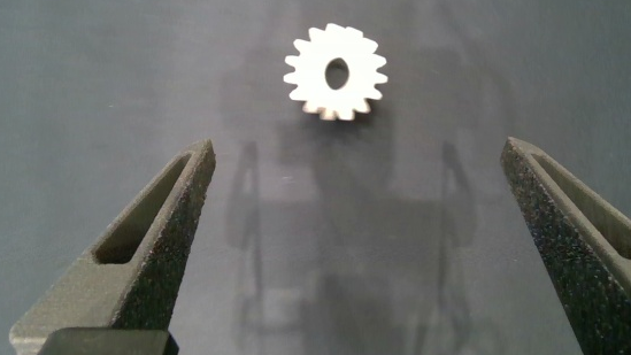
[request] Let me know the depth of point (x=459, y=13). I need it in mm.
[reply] About 184 mm.
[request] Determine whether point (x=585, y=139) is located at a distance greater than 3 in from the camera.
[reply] yes
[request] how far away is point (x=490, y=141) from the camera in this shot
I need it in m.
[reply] Point (x=490, y=141) sits about 0.193 m away.
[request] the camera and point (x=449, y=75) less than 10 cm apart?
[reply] no
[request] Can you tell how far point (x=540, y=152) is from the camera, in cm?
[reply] Approximately 11.3 cm.
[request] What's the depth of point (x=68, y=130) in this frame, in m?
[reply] The camera is 0.196 m from point (x=68, y=130).
